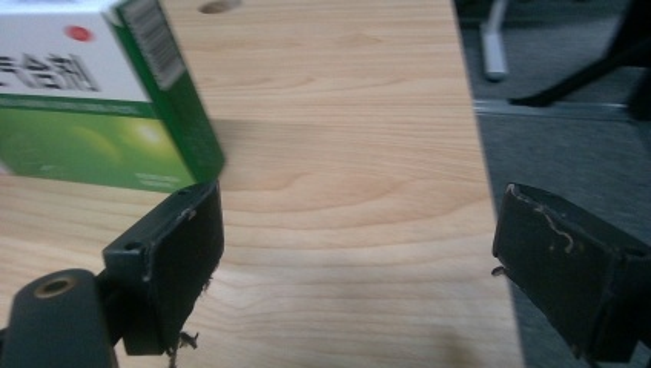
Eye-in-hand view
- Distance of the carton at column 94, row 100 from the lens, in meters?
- That's 0.140 m.
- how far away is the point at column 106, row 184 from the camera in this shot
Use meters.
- Estimated at 0.182 m.
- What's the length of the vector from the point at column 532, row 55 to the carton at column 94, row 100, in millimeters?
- Roughly 1731 mm.
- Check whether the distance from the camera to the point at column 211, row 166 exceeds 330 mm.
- No.
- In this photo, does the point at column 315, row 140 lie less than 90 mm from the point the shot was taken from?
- No.
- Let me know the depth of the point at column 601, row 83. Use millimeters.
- Looks like 1285 mm.
